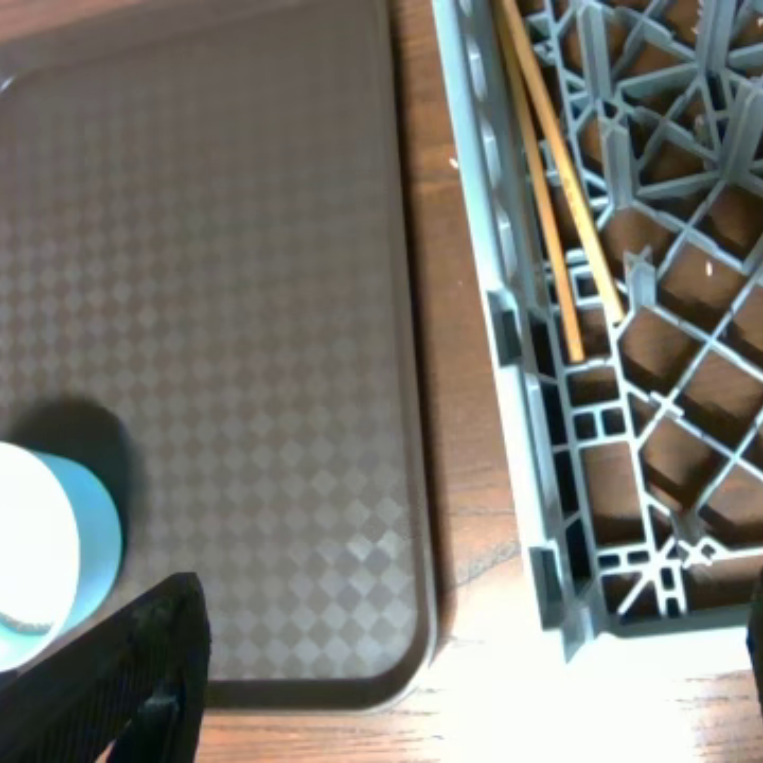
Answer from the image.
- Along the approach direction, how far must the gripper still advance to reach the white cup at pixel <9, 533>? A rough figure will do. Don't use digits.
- twenty-five centimetres
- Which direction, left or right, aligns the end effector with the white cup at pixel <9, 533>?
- left
